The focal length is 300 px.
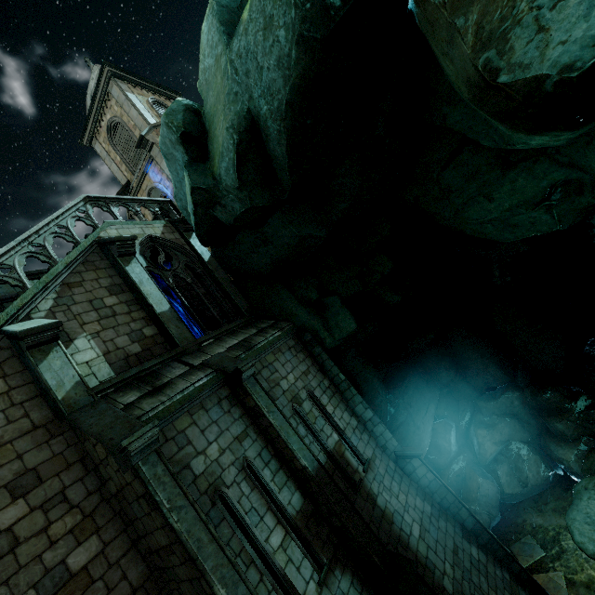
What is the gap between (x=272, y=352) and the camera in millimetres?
10266

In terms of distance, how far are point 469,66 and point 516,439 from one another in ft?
61.5

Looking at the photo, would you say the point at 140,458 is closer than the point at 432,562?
Yes

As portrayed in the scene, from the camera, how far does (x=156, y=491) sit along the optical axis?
5.34 meters

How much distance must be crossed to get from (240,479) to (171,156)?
8.75 m

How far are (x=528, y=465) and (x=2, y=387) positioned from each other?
69.3 ft

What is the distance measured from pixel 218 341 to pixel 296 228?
443cm

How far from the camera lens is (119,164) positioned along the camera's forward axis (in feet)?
65.8

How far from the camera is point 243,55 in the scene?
5.70m

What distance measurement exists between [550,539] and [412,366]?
8844 millimetres

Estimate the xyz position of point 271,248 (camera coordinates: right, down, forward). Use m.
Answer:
(-0.83, -1.53, 9.32)

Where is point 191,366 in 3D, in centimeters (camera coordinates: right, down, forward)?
(-291, 189, 813)

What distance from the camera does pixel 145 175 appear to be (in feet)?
58.7

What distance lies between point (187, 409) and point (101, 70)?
867 inches

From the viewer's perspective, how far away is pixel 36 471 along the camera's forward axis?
565 centimetres

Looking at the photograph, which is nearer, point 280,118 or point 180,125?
point 280,118

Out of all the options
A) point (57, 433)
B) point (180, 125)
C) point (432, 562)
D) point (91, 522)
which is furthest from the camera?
point (432, 562)

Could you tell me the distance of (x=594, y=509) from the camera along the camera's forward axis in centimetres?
738

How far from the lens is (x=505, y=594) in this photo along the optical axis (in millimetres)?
9422

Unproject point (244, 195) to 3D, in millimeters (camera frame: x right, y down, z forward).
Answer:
(-1366, -2601, 7602)

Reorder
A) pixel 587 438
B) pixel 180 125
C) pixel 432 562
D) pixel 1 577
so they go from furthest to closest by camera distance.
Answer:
1. pixel 587 438
2. pixel 432 562
3. pixel 180 125
4. pixel 1 577

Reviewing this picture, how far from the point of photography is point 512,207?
774 cm
